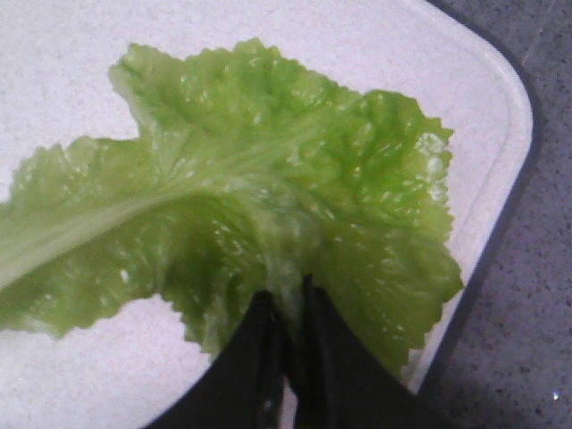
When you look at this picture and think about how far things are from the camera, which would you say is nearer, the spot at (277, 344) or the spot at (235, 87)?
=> The spot at (277, 344)
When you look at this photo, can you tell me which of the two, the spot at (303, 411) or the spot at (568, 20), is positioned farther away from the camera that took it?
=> The spot at (568, 20)
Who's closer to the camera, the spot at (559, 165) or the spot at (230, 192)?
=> The spot at (230, 192)
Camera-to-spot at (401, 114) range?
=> 15.0 cm
